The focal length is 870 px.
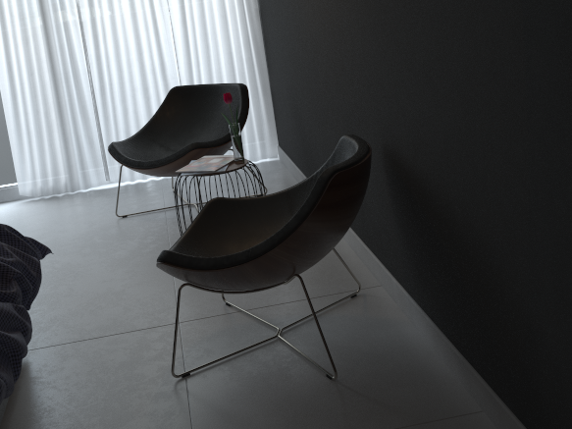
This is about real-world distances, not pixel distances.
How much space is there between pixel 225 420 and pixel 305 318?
74 centimetres

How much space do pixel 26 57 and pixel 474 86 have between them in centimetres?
420

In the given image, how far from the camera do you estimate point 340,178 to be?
2.87m

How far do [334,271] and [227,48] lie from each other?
2.52m

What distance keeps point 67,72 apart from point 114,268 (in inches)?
79.4

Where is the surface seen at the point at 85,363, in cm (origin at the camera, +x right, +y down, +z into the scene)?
(-75, 55, 334)

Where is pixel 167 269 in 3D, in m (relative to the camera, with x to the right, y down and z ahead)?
(-0.41, 0.19, 3.02)

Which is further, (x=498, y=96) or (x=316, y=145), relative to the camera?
(x=316, y=145)

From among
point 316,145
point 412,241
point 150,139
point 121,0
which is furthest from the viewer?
point 121,0

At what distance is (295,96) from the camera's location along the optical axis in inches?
200

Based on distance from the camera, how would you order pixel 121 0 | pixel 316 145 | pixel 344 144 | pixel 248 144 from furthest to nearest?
pixel 248 144
pixel 121 0
pixel 316 145
pixel 344 144

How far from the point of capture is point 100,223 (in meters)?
5.20

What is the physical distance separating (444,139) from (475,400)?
0.79 metres

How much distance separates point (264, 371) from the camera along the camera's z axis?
10.2ft

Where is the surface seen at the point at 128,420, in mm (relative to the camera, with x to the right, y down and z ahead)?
(-510, 655, 2893)

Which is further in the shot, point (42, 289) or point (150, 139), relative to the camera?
point (150, 139)

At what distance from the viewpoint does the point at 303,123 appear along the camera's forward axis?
196 inches

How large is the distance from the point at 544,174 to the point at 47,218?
410cm

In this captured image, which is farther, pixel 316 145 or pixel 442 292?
pixel 316 145

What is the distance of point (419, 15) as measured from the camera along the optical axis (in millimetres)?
2558

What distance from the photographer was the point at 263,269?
2.92 metres

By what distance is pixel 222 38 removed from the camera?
597cm

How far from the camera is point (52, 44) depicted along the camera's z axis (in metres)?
5.76
